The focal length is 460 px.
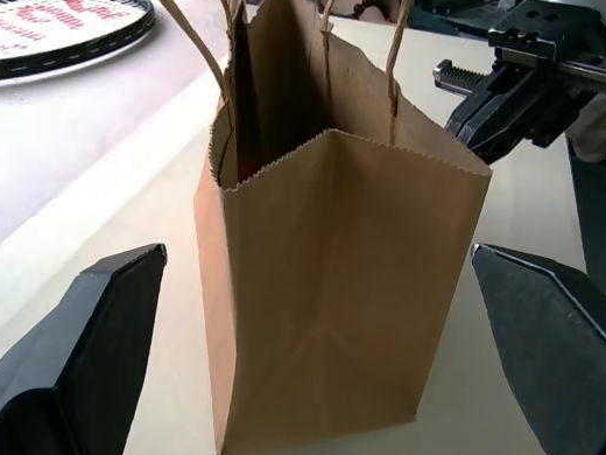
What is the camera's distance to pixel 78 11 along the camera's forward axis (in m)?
0.561

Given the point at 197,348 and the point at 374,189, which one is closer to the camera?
the point at 374,189

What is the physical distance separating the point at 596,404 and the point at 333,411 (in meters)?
0.142

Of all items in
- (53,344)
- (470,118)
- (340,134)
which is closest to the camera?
(53,344)

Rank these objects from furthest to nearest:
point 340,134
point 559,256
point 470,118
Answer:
point 559,256 > point 470,118 > point 340,134

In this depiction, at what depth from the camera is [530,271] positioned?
0.085 metres

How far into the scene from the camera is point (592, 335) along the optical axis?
0.068 m

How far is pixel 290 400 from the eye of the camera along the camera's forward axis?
0.183 meters

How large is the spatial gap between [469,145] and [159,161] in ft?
0.786

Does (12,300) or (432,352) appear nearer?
(432,352)

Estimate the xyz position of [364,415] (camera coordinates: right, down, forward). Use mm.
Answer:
(27, 83, 201)

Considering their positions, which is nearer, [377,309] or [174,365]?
[377,309]

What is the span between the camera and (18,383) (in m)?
0.058

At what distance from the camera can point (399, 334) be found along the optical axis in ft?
0.579

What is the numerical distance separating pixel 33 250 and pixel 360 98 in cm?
21.7

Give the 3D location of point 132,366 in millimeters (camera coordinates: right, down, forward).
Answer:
(-31, 25, 81)

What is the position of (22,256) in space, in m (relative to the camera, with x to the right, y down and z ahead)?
(-0.169, 0.017, 0.267)

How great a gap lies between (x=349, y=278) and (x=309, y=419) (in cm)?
7.3

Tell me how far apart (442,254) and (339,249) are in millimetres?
33

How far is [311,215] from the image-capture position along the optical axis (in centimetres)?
14.1

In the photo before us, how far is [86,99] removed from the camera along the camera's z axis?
41.9 cm

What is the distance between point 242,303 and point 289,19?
15.9cm

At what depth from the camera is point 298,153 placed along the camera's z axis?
0.423ft
